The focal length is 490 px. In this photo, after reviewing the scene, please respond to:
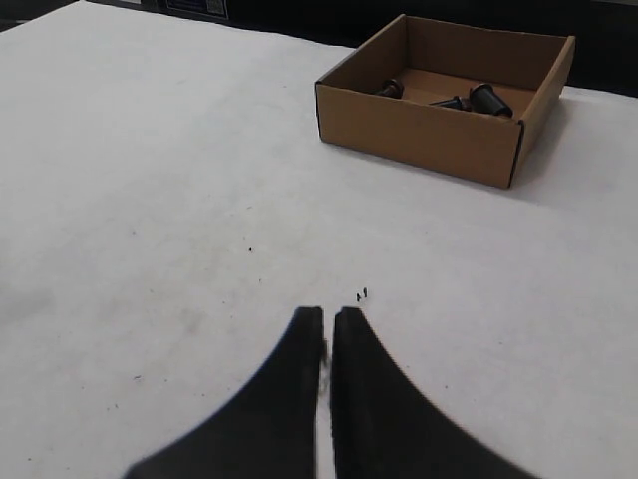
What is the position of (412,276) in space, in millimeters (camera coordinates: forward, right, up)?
(271, 48, -32)

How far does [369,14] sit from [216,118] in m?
0.242

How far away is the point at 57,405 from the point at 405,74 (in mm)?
376

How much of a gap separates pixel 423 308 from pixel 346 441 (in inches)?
6.74

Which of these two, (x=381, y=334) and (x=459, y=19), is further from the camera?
(x=459, y=19)

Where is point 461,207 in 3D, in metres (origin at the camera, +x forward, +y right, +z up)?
(0.314, 0.087, 0.007)

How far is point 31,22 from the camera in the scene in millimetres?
647

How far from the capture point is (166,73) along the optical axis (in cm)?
50.0

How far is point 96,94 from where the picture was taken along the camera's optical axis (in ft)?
1.544

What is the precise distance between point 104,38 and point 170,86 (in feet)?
0.587

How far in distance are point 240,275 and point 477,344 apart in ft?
0.433

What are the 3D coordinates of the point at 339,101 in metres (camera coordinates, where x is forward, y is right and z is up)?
(0.350, 0.010, 0.084)

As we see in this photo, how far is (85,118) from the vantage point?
43.5cm

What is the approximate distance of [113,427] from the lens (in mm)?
215

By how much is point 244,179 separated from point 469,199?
0.512ft

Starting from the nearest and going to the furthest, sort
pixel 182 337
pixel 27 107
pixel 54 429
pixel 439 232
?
pixel 54 429
pixel 182 337
pixel 439 232
pixel 27 107

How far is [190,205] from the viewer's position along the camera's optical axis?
33.2 centimetres

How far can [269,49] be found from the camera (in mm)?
532

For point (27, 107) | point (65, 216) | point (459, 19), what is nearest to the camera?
point (65, 216)

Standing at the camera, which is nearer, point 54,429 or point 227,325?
point 54,429

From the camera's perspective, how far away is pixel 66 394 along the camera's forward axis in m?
0.229

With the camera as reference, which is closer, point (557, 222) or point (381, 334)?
point (381, 334)

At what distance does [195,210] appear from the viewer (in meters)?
0.328
